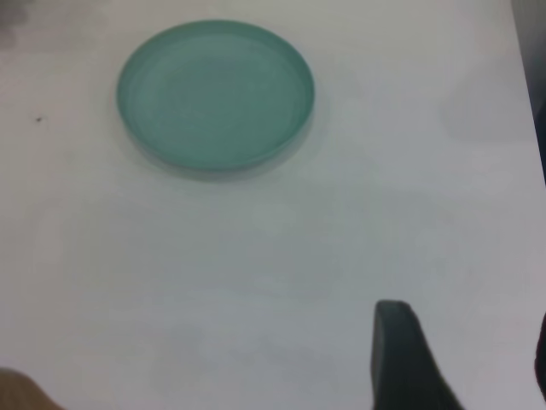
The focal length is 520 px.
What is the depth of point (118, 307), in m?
0.438
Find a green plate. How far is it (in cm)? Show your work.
Pixel: (216, 92)
Opposite edges: (117, 96), (313, 96)
Span in pixels = 313 − 117 = 196 px
Actual span ≈ 20.4 cm
Depth = focal length × actual span ÷ span in pixels = 520 × 20.4 ÷ 196 = 54.1 cm
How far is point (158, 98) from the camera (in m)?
0.550
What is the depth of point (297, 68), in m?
0.574
